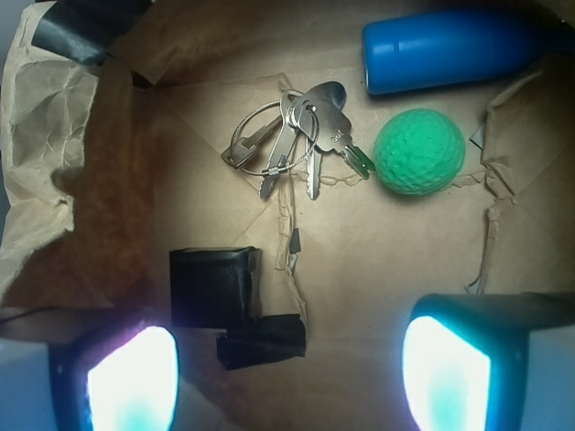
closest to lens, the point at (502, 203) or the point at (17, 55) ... the point at (17, 55)
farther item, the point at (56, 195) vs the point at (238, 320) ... the point at (238, 320)
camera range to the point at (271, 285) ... 0.175 metres
